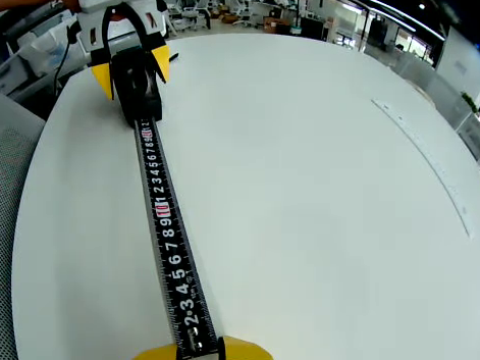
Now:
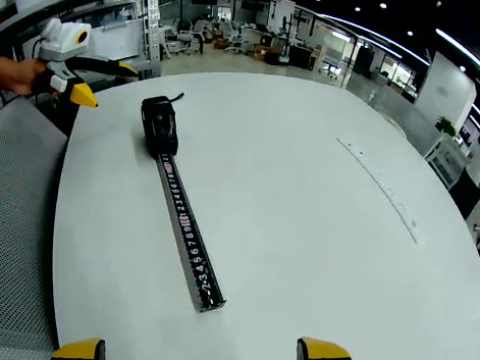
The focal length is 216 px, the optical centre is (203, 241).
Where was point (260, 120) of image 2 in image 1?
[276, 77]
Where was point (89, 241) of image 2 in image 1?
[49, 250]
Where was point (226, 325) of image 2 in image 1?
out of view
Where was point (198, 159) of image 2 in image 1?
[193, 124]
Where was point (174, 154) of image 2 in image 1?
[158, 119]
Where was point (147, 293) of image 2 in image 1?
[114, 328]
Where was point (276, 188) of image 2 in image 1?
[306, 158]
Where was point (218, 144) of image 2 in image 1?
[221, 104]
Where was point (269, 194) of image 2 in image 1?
[297, 167]
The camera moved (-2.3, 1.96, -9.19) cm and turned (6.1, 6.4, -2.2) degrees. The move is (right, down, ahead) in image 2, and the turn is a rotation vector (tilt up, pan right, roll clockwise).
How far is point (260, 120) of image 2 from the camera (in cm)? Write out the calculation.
In image 1: (276, 77)
Lens distortion: too large to triangulate
Depth ≈ 39.3 cm
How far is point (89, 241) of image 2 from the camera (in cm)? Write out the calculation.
In image 1: (49, 250)
Lens distortion: too large to triangulate
Depth ≈ 23.9 cm
